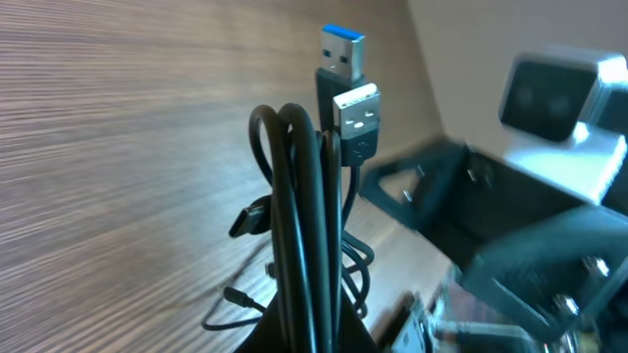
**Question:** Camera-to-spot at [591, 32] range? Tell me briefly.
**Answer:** Depth: 23.3 inches.

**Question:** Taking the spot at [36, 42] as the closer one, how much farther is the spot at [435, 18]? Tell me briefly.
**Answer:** 21.0 inches, approximately.

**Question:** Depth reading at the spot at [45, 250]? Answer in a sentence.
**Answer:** The spot at [45, 250] sits about 7.5 inches away.

